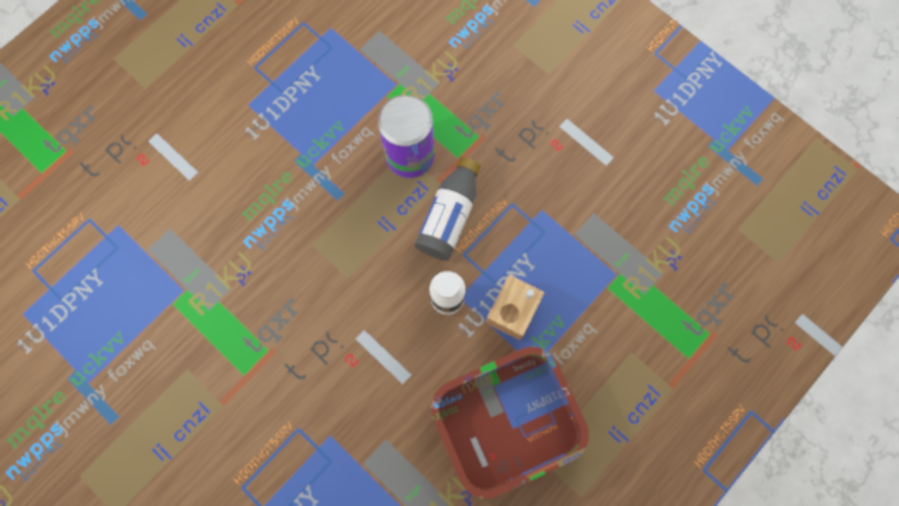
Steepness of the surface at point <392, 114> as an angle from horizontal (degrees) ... 0°
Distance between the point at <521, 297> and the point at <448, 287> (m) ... 0.10 m
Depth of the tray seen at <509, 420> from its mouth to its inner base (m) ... 0.04 m
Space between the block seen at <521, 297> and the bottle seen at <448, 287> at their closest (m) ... 0.04 m
